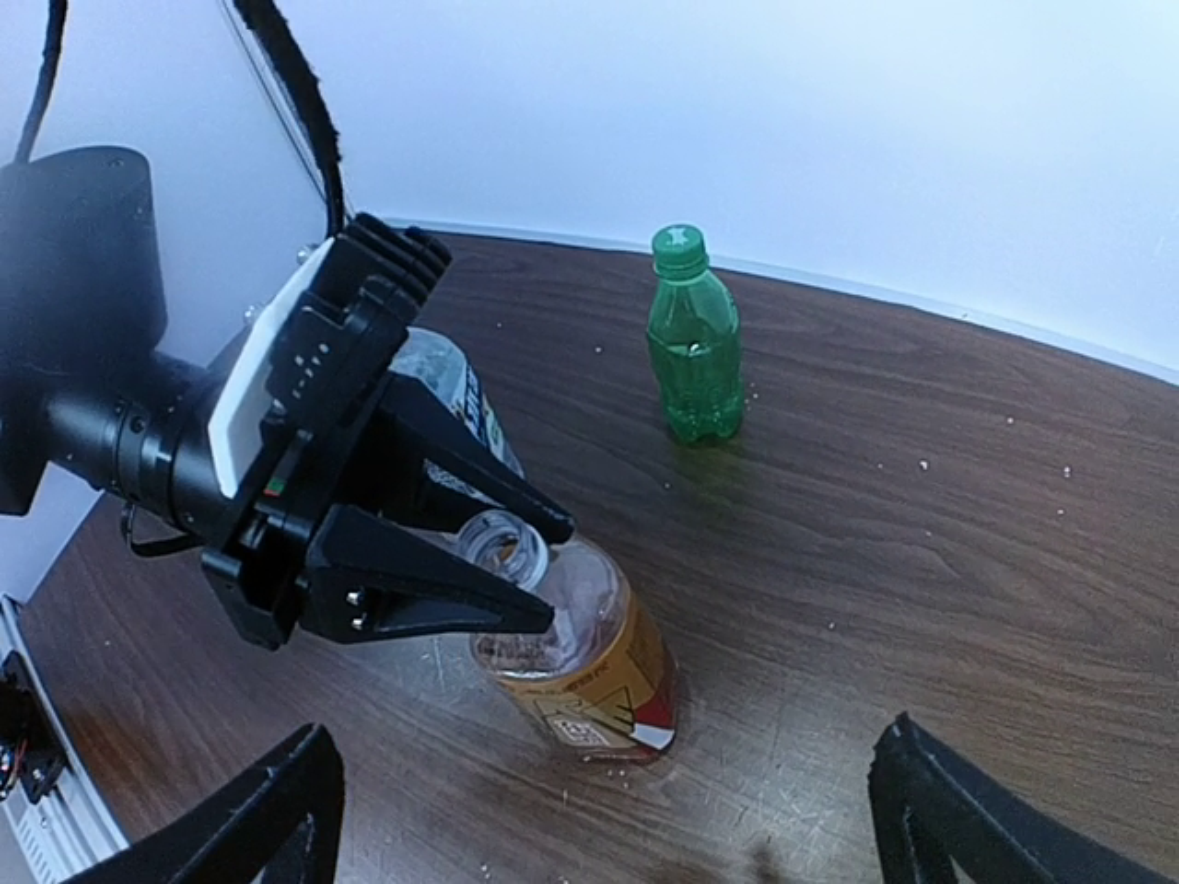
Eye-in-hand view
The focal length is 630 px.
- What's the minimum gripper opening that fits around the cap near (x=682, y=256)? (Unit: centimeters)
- 3.0 cm
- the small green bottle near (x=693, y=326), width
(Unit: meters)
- 0.056 m
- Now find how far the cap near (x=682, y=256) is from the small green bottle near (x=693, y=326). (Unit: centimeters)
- 4.6 cm
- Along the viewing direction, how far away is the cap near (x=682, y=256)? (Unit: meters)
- 0.333 m
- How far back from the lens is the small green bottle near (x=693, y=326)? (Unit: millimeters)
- 362 mm
